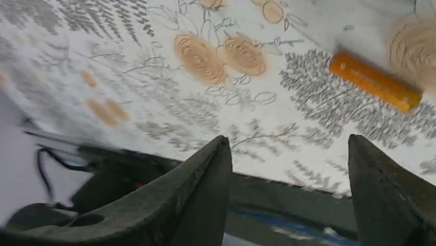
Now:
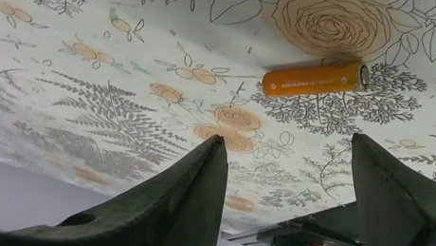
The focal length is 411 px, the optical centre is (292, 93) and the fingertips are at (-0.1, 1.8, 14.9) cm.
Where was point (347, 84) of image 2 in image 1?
[406, 105]
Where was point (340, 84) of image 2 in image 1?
[400, 100]
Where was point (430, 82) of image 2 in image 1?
out of view
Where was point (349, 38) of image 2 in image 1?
[434, 77]
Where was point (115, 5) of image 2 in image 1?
out of view
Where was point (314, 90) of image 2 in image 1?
[369, 90]
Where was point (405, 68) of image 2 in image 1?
out of view
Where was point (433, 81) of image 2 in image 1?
out of view
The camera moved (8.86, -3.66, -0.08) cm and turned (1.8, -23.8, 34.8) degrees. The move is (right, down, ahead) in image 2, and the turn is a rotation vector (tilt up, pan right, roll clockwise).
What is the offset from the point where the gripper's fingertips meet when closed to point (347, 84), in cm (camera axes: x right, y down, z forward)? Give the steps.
Same point in image 1: (406, 105)
Lens distortion: small
Corrected for the turn = (406, 105) rotated by (-1.8, 23.8, -34.8) degrees = (601, -20)
Shift in x = 601 - 347 = 254 px
Pixels from centre = 601 - 292 = 309 px
Depth = (focal length × move right - pixels from centre × move ahead) / shift = (411 × 8.86 - 309 × (-0.08)) / 254 = (3641.46 - (-24.72)) / 254 = 3666.18 / 254 = 14.4 cm
Right of the camera = (x - centre x) × depth / focal length = (347 - 292) × 14.4 / 411 = 1.9 cm
Down from the camera = (y - centre y) × depth / focal length = (84 - 93) × 14.4 / 411 = -0.3 cm
From the fingertips = (right, down, depth) - fingertips = (1.9, -0.3, 14.4) - (-0.1, 1.8, 14.9) = (2.0, -2.1, -0.5) cm
Would the fingertips close on that exact spot? maybe
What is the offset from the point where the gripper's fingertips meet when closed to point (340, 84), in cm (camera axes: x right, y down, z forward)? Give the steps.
Same point in image 1: (400, 100)
Lens distortion: small
Corrected for the turn = (400, 100) rotated by (-1.8, 23.8, -34.8) degrees = (590, -20)
Shift in x = 590 - 340 = 250 px
Pixels from centre = 590 - 292 = 298 px
Depth = (focal length × move right - pixels from centre × move ahead) / shift = (411 × 8.86 - 298 × (-0.08)) / 250 = (3641.46 - (-23.84)) / 250 = 3665.3 / 250 = 14.7 cm
Right of the camera = (x - centre x) × depth / focal length = (340 - 292) × 14.7 / 411 = 1.7 cm
Down from the camera = (y - centre y) × depth / focal length = (84 - 93) × 14.7 / 411 = -0.3 cm
From the fingertips = (right, down, depth) - fingertips = (1.7, -0.3, 14.7) - (-0.1, 1.8, 14.9) = (1.8, -2.1, -0.2) cm
Would the fingertips close on that exact spot? maybe
